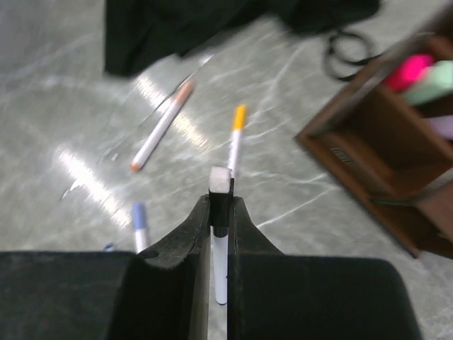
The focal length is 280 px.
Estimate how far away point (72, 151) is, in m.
0.326
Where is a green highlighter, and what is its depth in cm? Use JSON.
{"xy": [436, 84], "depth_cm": 21.8}
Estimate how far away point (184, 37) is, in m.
0.324
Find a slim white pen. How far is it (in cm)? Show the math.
Position in the image: (185, 91)
Opposite edges: (133, 170), (191, 81)
Size in pixels = sqrt((191 - 133)^2 + (170 - 81)^2) = 106 px
True size: about 12.7 cm
Distance = focal length * true size / size in pixels = 280 * 12.7 / 106 = 33.5 cm
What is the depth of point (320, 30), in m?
0.348
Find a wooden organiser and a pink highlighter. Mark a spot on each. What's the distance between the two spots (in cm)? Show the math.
Wooden organiser: at (375, 141), depth: about 30.3 cm
Pink highlighter: at (413, 70), depth: about 22.5 cm
Difference across the image: about 5.1 cm
Depth difference = 30.3 - 22.5 = 7.8 cm
Distance = sqrt(difference across the image^2 + depth difference^2) = sqrt(5.1^2 + 7.8^2) = 9.3 cm
